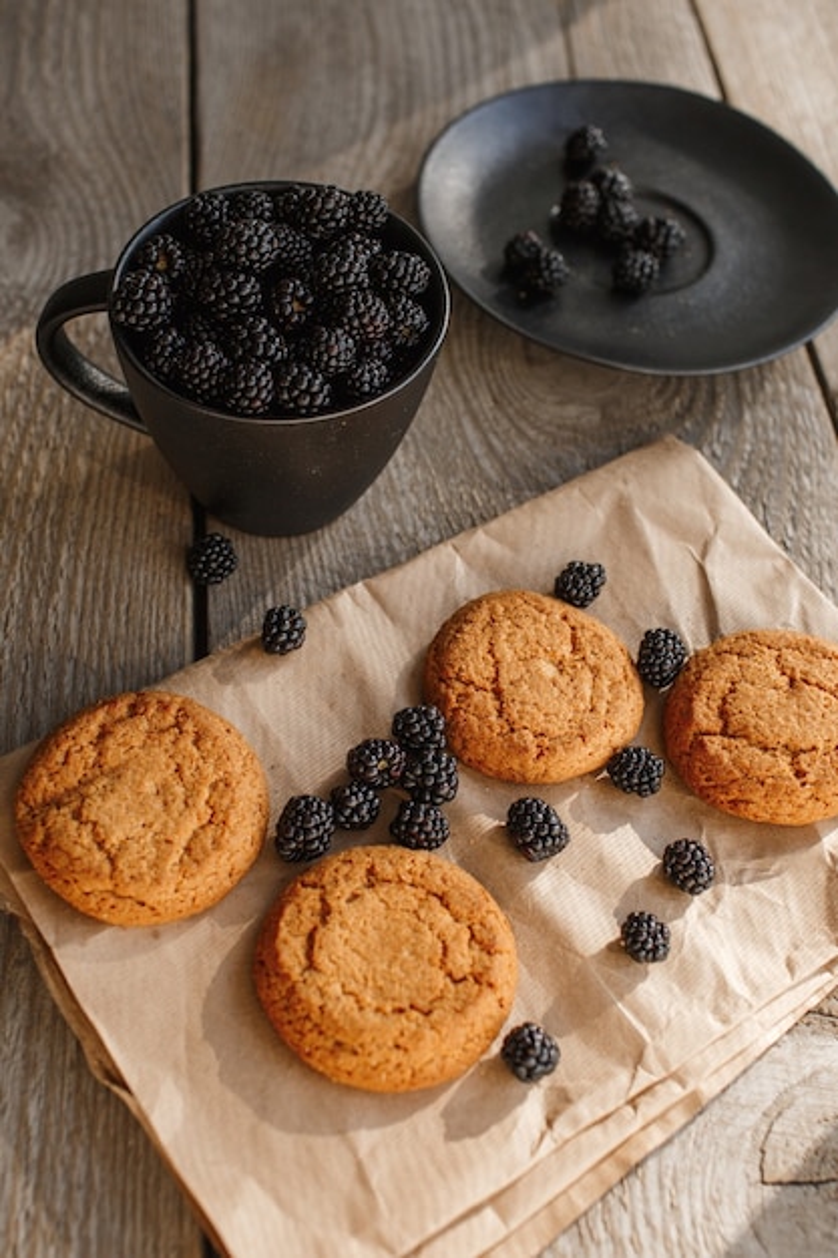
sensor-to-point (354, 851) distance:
19.0 inches
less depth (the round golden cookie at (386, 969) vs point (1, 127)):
The round golden cookie at (386, 969)
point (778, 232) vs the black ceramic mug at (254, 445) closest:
The black ceramic mug at (254, 445)
